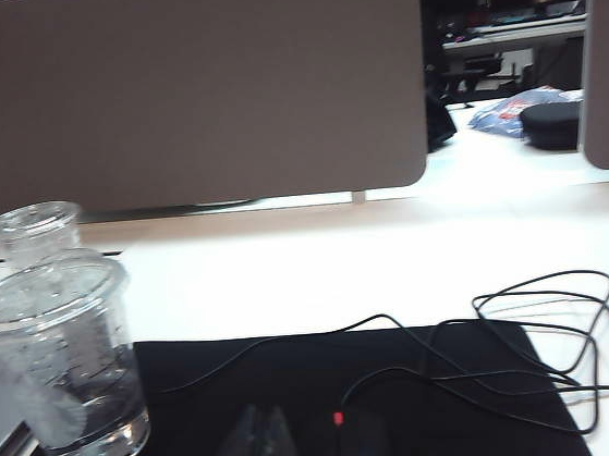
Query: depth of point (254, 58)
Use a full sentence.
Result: From the viewpoint of this photo, point (254, 58) is 66.1 centimetres away.
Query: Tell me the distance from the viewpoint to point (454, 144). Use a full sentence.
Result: The estimated depth of point (454, 144) from the camera is 96.3 centimetres.
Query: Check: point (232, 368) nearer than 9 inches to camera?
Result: No.
